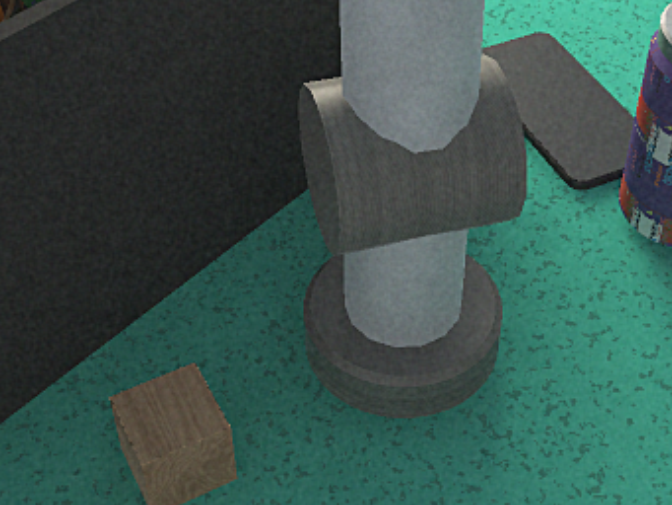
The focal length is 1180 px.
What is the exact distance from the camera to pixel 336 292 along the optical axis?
25.80 inches

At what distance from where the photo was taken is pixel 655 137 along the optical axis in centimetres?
67.1

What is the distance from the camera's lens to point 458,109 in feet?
1.715

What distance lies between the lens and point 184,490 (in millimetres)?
600

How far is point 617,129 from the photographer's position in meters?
0.788

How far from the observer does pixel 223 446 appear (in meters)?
0.591

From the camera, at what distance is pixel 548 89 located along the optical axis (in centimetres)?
81.8

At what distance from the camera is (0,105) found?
1.738ft

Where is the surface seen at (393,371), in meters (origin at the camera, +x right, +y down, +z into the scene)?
(0.030, 0.062, 0.617)

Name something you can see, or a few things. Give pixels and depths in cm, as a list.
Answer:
- block (174,438): 57.9 cm
- phone (564,111): 80.2 cm
